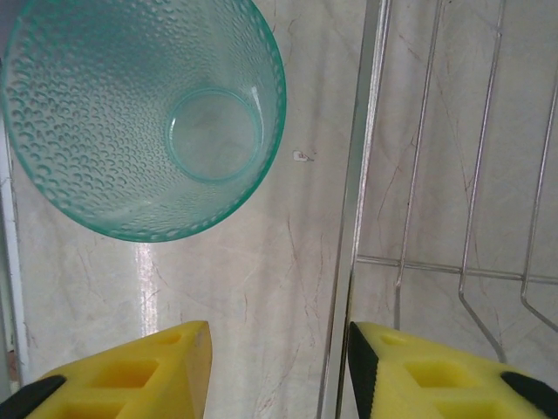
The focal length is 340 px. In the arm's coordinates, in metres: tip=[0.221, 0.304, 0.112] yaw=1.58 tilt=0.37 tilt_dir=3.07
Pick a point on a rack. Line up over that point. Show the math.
Rack: at (378, 17)
Spot straight below the gripper: (273, 257)
Offset right in the image: about 0.057 m
Offset up in the image: about 0.127 m
Image right, in the arm's axes = (cos(yaw), sin(yaw)) = (cos(1.58), sin(1.58)) = (-0.009, 1.000)
Image up, in the arm's axes = (-sin(yaw), cos(yaw)) = (-1.000, -0.009)
Move = offset right * image right + offset up * image up = 0.057 * (-0.009, 1.000) + 0.127 * (-1.000, -0.009) = (-0.128, 0.056) m
Goal = tip + move = (0.221, 0.304) + (-0.128, 0.056) = (0.093, 0.360) m
Length of the move = sqrt((-0.128)^2 + 0.056^2) = 0.140 m
Lined up already (within 0.02 m)? 0.140 >= 0.02, so no
